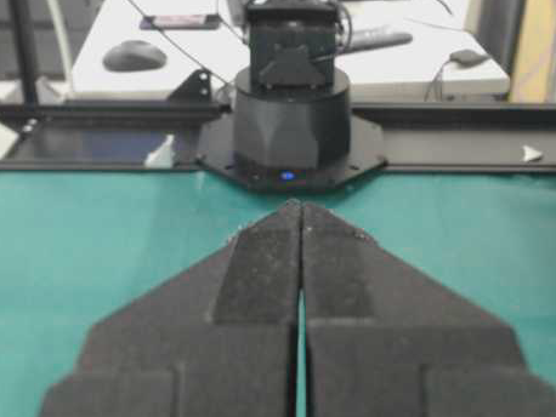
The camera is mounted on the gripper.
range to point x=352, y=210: 749 millimeters
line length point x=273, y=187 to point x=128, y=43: 466 millimeters
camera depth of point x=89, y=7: 2434 millimeters
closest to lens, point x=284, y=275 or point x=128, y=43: point x=284, y=275
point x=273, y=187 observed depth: 765 millimeters
